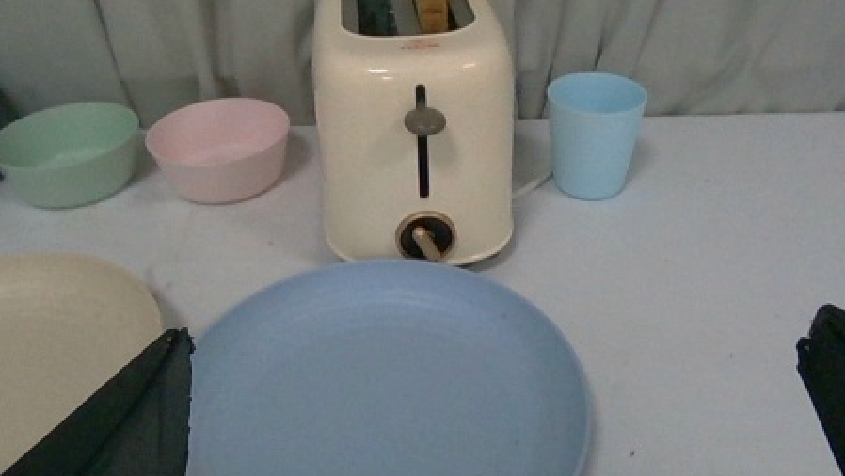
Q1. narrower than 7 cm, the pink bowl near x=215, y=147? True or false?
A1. false

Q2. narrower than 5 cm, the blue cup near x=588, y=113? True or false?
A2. false

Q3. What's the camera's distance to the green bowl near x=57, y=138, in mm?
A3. From the lens, the green bowl near x=57, y=138 is about 668 mm away.

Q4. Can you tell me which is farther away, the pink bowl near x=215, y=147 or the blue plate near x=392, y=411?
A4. Measured from the camera, the farther of the pink bowl near x=215, y=147 and the blue plate near x=392, y=411 is the pink bowl.

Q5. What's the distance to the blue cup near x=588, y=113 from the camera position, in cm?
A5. Relative to the camera, the blue cup near x=588, y=113 sits at a depth of 56.2 cm.

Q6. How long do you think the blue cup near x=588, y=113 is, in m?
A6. Lengthwise, the blue cup near x=588, y=113 comes in at around 0.107 m.

